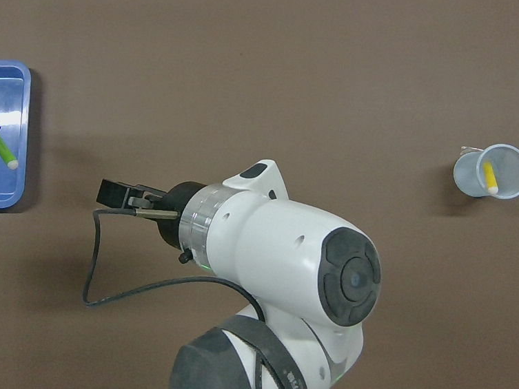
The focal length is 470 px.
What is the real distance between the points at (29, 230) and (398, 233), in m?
0.67
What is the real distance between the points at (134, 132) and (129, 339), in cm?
36.8
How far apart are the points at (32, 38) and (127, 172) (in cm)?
31.7
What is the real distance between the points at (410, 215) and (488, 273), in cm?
17.2
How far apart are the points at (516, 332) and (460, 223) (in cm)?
21.2
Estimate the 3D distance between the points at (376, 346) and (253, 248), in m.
0.58
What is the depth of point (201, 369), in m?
0.35
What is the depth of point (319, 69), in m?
0.90
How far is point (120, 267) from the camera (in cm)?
84.6
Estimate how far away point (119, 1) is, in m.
0.92
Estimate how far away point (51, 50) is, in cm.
89.8
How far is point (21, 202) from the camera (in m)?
0.85
